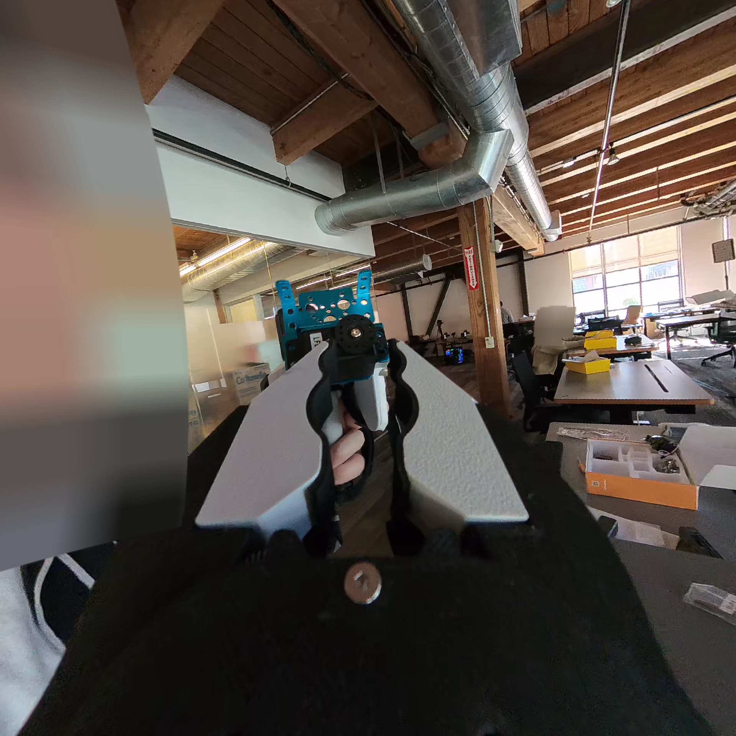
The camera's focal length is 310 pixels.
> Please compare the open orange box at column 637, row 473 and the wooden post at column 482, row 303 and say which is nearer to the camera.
The open orange box.
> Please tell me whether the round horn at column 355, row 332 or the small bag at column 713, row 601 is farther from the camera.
The small bag.
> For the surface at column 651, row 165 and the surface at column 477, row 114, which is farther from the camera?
The surface at column 651, row 165.
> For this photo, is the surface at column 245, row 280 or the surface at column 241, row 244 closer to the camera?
The surface at column 241, row 244.
